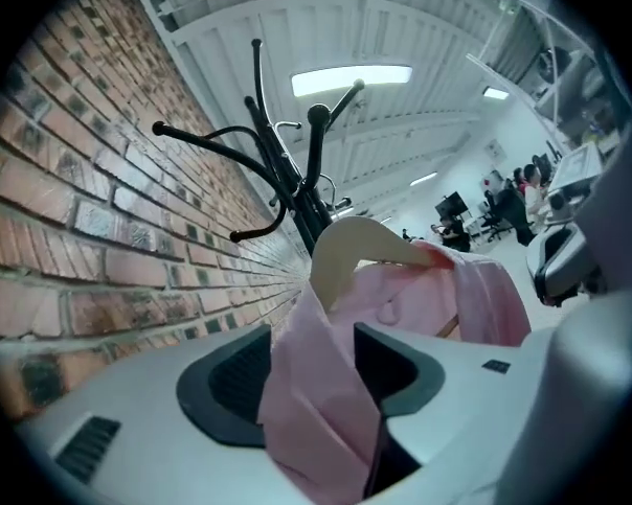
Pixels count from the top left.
I need to know which is nearer the camera, pixel (380, 107) or pixel (263, 242).
Answer: Pixel (263, 242)
I need to know which is nearer the camera, pixel (178, 169) or pixel (313, 97).
Answer: Pixel (178, 169)
I need to know which is nearer the camera, pixel (174, 300) or pixel (397, 121).
Answer: Pixel (174, 300)
What depth does the camera see pixel (410, 145) at?
Answer: 2.95 meters
